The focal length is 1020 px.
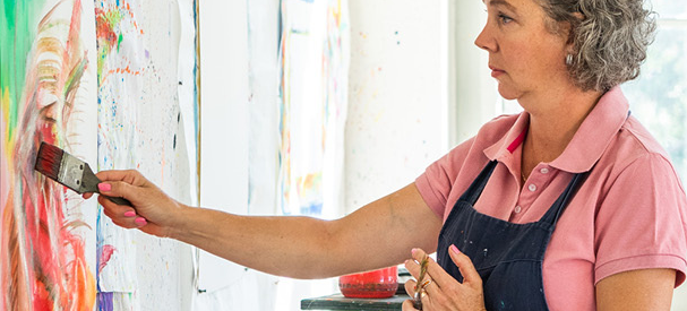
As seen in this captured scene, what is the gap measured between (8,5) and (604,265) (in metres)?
0.85

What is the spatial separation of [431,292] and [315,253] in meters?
0.32

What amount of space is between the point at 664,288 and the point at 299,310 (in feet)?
4.97

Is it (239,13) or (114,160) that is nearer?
(114,160)

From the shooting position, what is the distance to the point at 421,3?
10.6 feet

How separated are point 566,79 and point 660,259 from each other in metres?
0.33

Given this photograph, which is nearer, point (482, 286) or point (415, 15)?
point (482, 286)

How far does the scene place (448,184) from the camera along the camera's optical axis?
1.73m

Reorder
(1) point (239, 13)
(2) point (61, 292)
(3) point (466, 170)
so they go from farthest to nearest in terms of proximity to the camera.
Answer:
1. (1) point (239, 13)
2. (3) point (466, 170)
3. (2) point (61, 292)

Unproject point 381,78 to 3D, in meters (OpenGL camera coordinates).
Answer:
(0.12, 0.25, -3.27)

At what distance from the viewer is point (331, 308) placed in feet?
7.05

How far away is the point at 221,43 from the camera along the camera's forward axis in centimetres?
205

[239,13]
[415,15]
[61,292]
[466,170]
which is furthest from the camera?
[415,15]

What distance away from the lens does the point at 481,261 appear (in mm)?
1539

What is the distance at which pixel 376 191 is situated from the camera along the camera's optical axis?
328 cm

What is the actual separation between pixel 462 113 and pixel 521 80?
1.93 m

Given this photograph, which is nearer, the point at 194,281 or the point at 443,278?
the point at 443,278

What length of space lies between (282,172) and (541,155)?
1.03 meters

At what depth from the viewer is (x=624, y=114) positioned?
1.53 meters

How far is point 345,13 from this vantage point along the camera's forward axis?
3.20 m

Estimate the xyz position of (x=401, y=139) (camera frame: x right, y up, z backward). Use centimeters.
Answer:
(19, 5, -326)

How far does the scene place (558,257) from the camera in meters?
1.44

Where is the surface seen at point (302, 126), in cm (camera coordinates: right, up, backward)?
(-11, 8, -272)
